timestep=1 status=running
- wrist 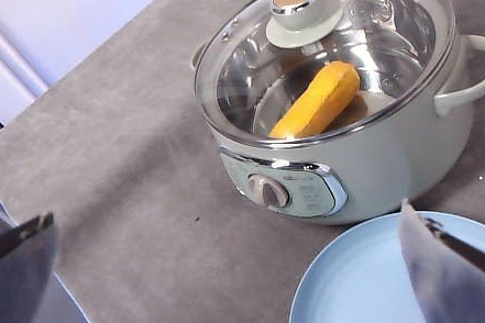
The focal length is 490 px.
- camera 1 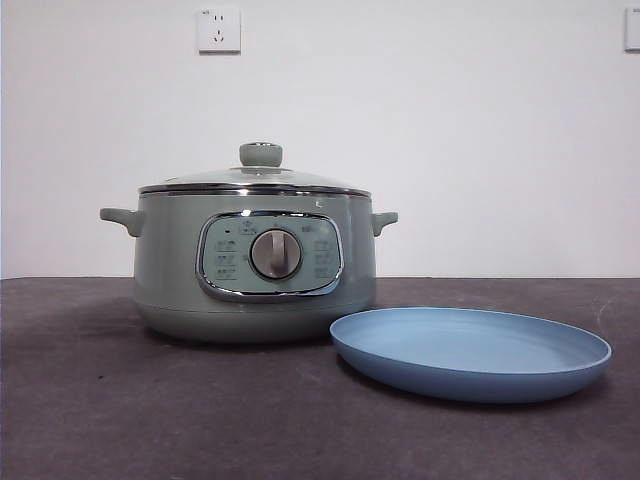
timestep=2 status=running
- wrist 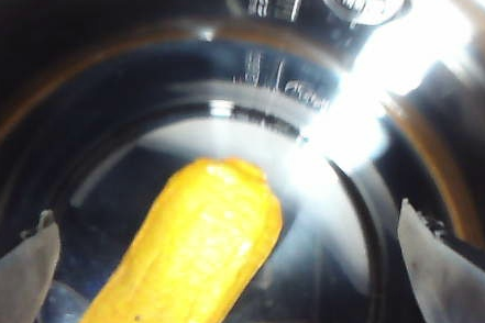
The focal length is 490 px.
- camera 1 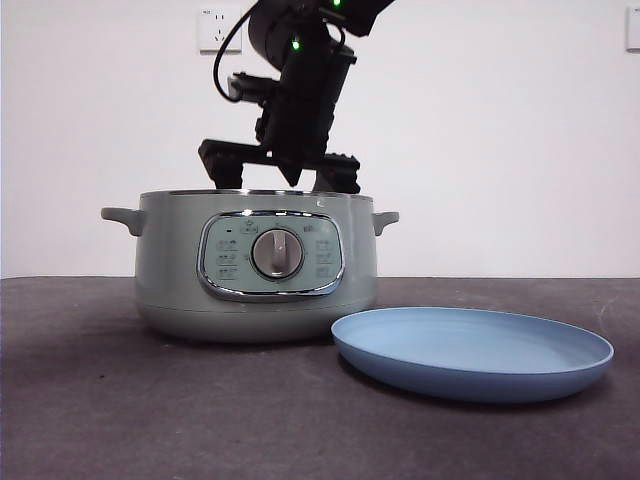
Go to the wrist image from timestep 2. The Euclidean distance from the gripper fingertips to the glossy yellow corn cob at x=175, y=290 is 2.9 cm.
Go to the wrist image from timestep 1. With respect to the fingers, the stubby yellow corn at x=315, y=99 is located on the right.
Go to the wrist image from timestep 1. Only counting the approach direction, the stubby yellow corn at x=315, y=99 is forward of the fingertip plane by 34.5 cm.
